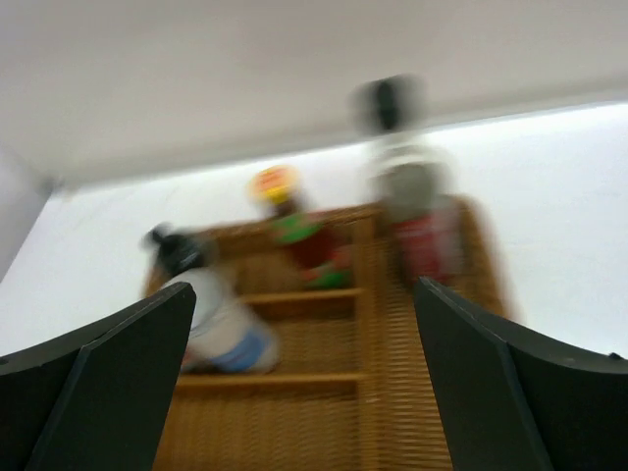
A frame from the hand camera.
**Question:** quick q: point (544,53) farther from cam than point (291,448)?
A) Yes
B) No
**Answer:** A

**Question:** Which is closer to where the photo was taken from, point (465,423) or point (434,422)?
A) point (434,422)
B) point (465,423)
**Answer:** B

**Question:** Between point (423,197) and point (362,263), which is further from where the shot was taken?
A) point (423,197)
B) point (362,263)
**Answer:** B

**Question:** Depth of point (110,384) from the viewer?
A) 7.2 inches
B) 1.7 inches
C) 14.6 inches
D) 3.5 inches
**Answer:** D

**Question:** Calculate the distance from point (434,422) to point (465,423).
A) 5.8 inches
B) 11.4 inches
**Answer:** B

**Question:** Length of the straight line joining point (291,448) and point (544,53)?
A) 56.5 inches
B) 91.1 inches
C) 21.7 inches
D) 35.0 inches
**Answer:** C

**Question:** How long would a straight line from point (423,197) to point (362,263) be?
A) 9.1 inches
B) 27.0 inches
C) 15.7 inches
D) 5.3 inches
**Answer:** D

